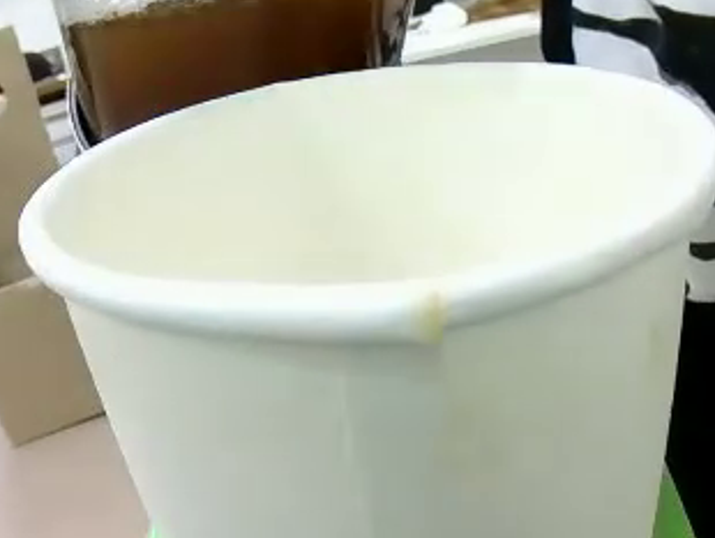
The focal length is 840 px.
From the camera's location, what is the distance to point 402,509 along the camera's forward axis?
7.6 cm

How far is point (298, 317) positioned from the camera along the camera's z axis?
0.219 feet

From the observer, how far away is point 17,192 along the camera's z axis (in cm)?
50.9

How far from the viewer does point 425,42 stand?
1.661m

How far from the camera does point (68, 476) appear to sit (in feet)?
1.357

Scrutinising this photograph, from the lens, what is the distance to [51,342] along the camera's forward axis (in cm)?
44.3

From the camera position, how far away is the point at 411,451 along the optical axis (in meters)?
0.073

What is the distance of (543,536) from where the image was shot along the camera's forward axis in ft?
0.267

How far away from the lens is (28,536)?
1.212ft
